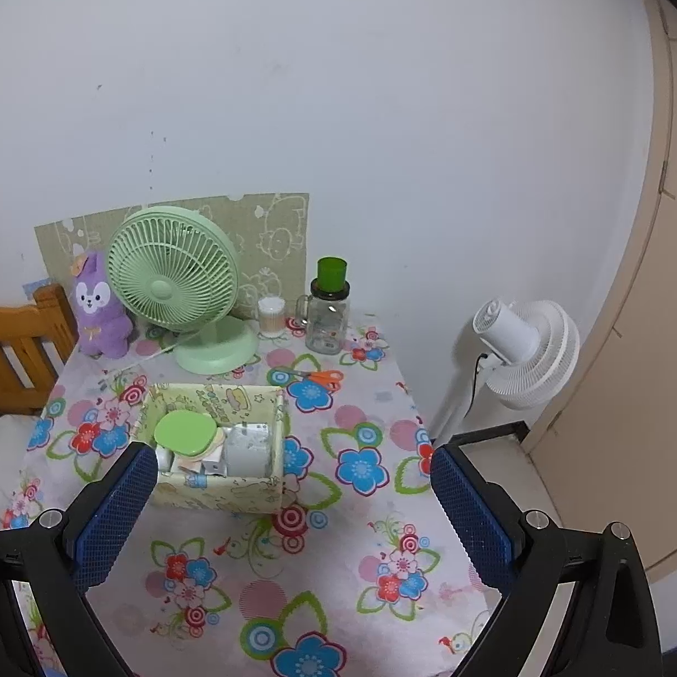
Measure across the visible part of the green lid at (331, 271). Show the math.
Actual span ≈ 6.4 cm
Edge pixels: (330, 293), (332, 257)
Span in the image = √((332 − 330)² + (293 − 257)²) = 36 px
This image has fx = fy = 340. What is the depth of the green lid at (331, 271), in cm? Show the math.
Depth = focal length × actual span ÷ span in the image = 340 × 6.4 ÷ 36 = 60.4 cm
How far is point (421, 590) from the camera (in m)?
0.33
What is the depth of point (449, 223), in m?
0.68
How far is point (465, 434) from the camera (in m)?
1.30
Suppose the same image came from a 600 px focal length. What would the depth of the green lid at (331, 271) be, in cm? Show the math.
Depth = focal length × actual span ÷ span in the image = 600 × 6.4 ÷ 36 = 106.7 cm
